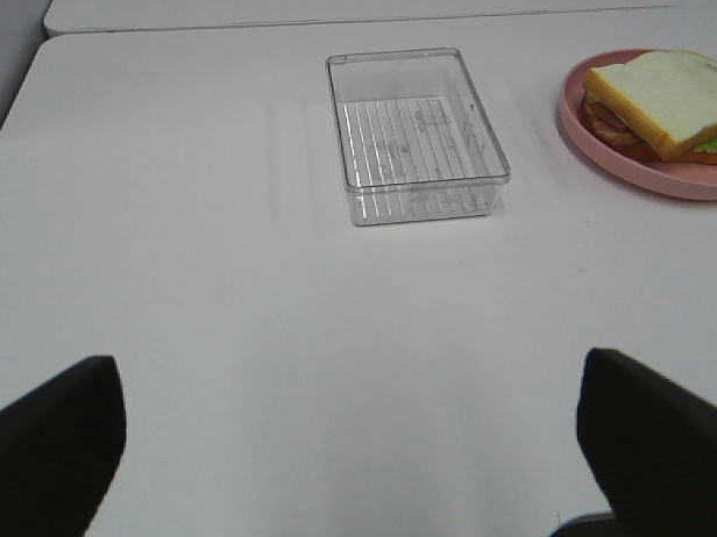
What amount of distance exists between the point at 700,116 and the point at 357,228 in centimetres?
31.1

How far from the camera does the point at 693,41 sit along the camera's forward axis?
2.191ft

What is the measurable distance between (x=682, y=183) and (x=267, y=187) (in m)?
0.353

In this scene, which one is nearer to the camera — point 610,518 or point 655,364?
point 610,518

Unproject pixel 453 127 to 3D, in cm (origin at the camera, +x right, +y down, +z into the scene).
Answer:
(9.4, -14.0, 56.6)

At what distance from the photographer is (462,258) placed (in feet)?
1.520

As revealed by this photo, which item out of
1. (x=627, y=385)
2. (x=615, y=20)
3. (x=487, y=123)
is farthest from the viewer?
(x=615, y=20)

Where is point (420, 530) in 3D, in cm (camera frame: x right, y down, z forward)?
(3.5, 14.9, 33.8)

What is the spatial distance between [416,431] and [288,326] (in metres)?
0.118

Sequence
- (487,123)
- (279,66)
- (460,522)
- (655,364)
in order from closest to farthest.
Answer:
1. (460,522)
2. (655,364)
3. (487,123)
4. (279,66)

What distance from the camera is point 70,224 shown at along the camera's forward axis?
1.567 ft

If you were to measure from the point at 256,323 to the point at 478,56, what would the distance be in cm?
41.5

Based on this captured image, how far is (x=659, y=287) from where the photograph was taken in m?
0.448

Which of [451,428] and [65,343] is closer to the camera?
[451,428]

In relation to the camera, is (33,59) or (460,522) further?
(33,59)

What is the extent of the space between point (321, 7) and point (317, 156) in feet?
0.914

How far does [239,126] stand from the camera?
562 mm

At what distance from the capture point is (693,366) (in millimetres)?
406

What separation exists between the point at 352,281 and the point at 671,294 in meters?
0.242

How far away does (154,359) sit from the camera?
0.402 meters

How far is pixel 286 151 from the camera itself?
0.540m

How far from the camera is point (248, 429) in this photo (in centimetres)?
37.3

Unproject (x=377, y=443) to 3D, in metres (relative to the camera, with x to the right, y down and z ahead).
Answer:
(0.012, 0.110, 0.368)
